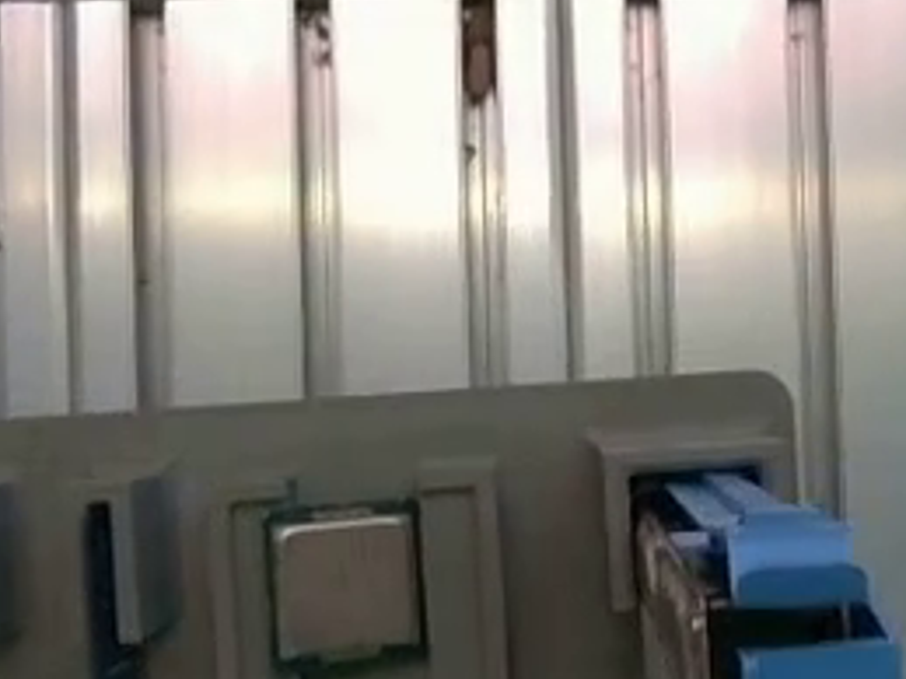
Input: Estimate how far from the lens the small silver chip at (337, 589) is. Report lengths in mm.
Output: 313 mm
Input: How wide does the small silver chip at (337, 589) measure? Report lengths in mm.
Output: 32 mm
